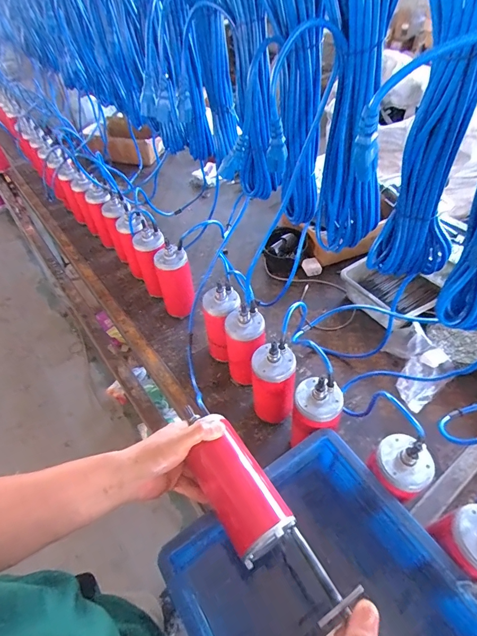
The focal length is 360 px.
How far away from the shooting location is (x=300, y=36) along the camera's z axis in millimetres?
417

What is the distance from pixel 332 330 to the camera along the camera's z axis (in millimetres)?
854

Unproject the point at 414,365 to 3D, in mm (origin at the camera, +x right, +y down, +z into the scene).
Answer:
(361, 97, 735)

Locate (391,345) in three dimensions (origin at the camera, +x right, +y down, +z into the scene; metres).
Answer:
(0.348, 0.063, 0.816)

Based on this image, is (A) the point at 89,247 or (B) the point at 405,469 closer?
(B) the point at 405,469

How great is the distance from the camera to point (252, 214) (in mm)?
1139

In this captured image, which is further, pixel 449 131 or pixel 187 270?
pixel 187 270

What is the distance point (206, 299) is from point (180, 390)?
0.673 feet

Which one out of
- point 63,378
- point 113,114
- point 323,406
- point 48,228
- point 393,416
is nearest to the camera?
point 323,406

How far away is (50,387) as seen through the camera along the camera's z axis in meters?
1.741

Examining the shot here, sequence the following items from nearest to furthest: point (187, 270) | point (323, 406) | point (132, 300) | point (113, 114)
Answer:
point (323, 406), point (187, 270), point (132, 300), point (113, 114)

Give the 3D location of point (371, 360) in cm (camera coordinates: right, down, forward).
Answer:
(29.3, 9.3, 79.2)

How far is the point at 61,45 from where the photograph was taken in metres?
0.906

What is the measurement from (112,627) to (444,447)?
1.959ft

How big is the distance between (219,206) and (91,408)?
104.7 cm

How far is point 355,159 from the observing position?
0.472 meters

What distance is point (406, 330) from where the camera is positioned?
82.5 cm

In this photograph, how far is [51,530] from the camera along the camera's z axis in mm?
399

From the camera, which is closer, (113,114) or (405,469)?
(405,469)

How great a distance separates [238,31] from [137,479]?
0.605 metres

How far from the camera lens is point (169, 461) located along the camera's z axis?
17.69 inches

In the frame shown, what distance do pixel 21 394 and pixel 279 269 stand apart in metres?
1.455

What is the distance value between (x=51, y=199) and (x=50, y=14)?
21.00 inches
